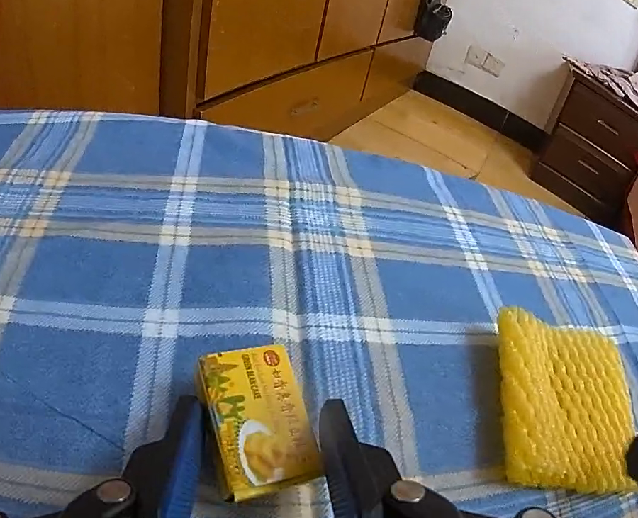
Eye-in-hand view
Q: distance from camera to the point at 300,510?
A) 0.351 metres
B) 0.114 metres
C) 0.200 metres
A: B
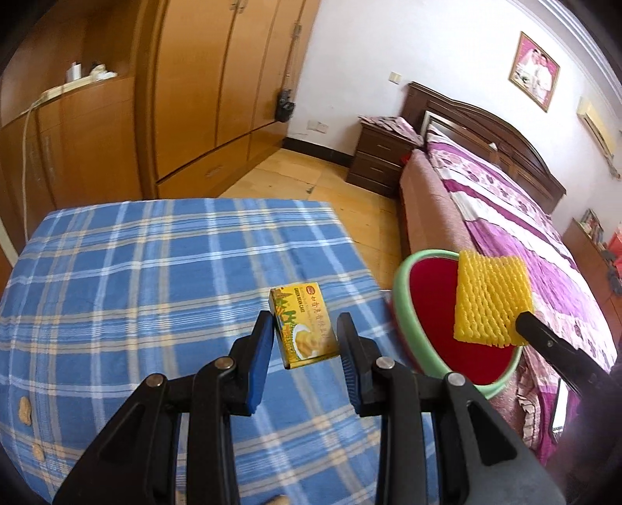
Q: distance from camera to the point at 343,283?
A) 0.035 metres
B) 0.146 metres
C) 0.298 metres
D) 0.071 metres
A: C
